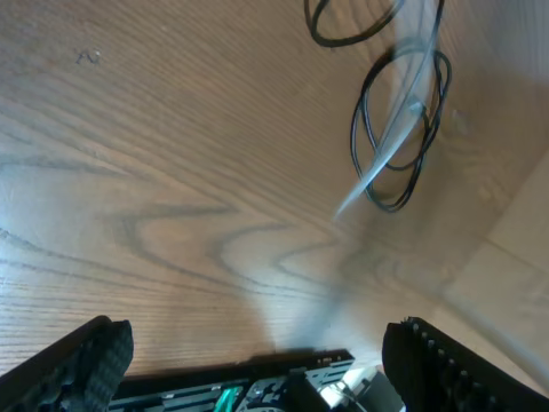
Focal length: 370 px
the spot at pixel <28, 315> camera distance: 0.26 meters
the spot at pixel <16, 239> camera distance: 0.23 meters
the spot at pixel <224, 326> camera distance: 0.42 meters
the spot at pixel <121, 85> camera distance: 0.23 meters
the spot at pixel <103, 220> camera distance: 0.26 meters
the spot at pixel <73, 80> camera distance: 0.21 meters
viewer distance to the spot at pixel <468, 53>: 0.46 meters
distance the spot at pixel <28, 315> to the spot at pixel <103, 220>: 0.09 meters
